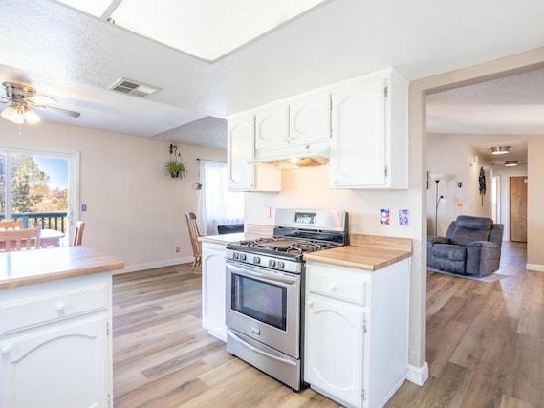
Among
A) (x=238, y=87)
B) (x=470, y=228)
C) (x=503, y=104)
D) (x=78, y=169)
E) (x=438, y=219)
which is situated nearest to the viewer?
(x=238, y=87)

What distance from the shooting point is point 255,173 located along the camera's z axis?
116 inches

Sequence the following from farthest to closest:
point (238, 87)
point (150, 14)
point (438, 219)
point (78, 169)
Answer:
point (438, 219) → point (78, 169) → point (238, 87) → point (150, 14)

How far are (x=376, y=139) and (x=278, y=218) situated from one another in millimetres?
1267

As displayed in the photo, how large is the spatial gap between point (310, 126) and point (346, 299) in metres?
1.36

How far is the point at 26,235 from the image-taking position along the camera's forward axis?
2.58 m

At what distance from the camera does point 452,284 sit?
15.0 ft

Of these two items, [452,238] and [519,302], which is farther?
[452,238]

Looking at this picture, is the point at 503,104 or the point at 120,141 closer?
the point at 503,104

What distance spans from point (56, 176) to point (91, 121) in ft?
3.32

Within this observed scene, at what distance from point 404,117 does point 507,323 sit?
2575mm

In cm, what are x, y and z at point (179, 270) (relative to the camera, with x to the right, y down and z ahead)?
(-159, 115, 525)

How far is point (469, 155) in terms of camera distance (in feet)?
20.9

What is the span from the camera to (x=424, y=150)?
7.03ft

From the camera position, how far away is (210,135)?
5065mm

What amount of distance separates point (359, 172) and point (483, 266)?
4028mm

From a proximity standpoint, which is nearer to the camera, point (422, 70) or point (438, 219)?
point (422, 70)

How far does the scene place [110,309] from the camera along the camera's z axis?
5.35 ft

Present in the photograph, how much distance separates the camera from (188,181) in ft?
19.4

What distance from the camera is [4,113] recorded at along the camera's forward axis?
9.14ft

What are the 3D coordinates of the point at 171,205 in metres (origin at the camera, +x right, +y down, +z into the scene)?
(-1.87, 0.04, 5.71)

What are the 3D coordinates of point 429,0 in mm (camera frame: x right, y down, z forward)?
(703, -906, 1330)

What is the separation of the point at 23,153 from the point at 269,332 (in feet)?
14.0
